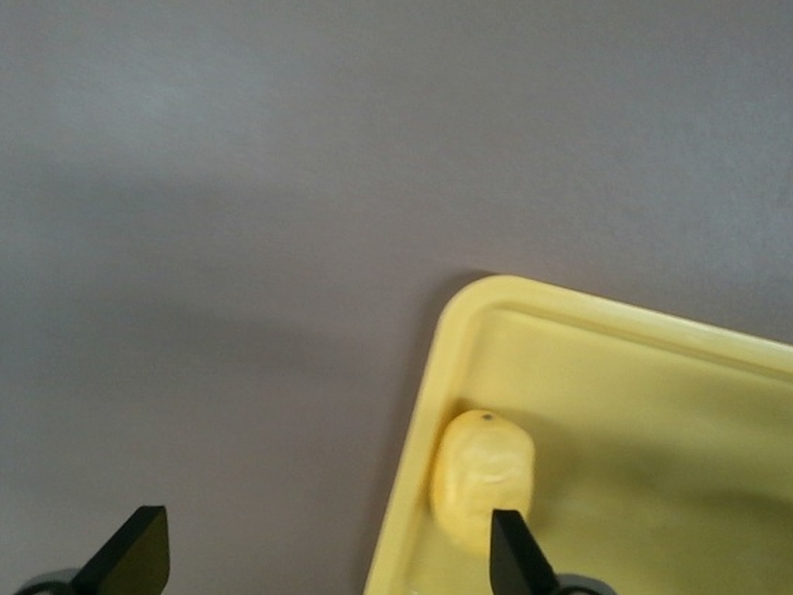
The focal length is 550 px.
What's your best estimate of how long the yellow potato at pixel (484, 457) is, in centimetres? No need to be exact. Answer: 8 cm
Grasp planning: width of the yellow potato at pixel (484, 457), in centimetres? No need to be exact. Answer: 5 cm
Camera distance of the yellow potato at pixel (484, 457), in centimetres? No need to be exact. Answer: 29 cm
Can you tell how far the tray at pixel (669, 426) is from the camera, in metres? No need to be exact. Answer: 0.30 m
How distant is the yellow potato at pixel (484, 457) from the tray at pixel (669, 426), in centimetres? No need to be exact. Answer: 10 cm
